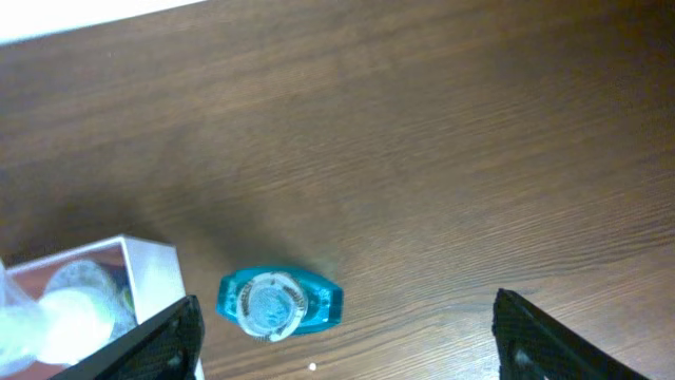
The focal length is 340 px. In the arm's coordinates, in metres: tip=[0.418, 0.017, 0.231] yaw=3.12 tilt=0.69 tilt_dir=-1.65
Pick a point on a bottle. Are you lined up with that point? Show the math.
Bottle: at (282, 302)
Going straight down, the gripper lands at: (326, 296)
Gap right in the image ≈ -0.021 m
Gap up in the image ≈ -0.001 m
Image right, in the arm's axes = (cos(yaw), sin(yaw)) = (cos(3.12), sin(3.12)) = (-1.000, 0.022)
Image up, in the arm's axes = (-sin(yaw), cos(yaw)) = (-0.022, -1.000)
Move = gap right × image right + gap up × image up = -0.021 × (-1.000, 0.022) + (-0.001) × (-0.022, -1.000) = (0.021, 0.001) m
Target = tip + move = (0.418, 0.017) + (0.021, 0.001) = (0.439, 0.018) m
Distance to move = √(0.021² + 0.001²) = 0.021 m
Lined up (within 0.02 m)? 0.021 ≥ 0.02, so no
